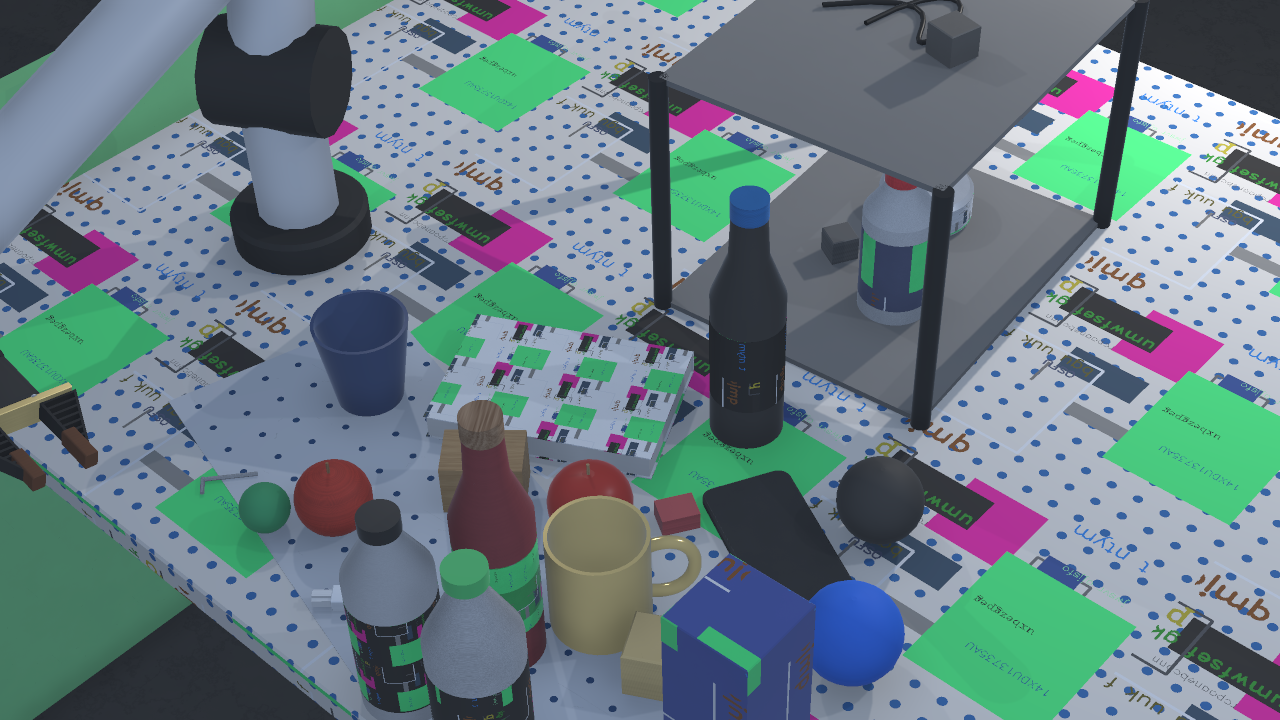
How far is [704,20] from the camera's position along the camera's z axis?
202.6 cm

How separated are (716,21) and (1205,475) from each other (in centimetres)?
76.2

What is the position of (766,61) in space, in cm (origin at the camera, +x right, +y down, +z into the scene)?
(10.1, -23.8, 154.5)

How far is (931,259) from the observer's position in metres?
1.450

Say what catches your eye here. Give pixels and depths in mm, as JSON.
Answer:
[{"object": "cube", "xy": [953, 39], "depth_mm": 1512}, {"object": "cup", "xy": [358, 331], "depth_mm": 1611}]

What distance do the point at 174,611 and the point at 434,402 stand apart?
32.08 inches

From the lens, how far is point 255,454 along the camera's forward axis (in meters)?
1.567

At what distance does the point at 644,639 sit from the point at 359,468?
0.280m

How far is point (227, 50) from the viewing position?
1.620m

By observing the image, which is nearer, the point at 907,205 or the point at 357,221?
the point at 907,205

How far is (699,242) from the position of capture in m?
1.755

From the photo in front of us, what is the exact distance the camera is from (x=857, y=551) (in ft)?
4.837

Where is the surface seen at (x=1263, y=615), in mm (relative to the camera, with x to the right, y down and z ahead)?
(456, 187, 1418)

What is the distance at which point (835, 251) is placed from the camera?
1.707m

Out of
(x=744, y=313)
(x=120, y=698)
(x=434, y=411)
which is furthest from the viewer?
(x=120, y=698)

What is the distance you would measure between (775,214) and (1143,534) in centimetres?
47.4

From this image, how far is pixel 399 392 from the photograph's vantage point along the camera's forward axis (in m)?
1.598

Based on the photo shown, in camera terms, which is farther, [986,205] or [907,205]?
[986,205]
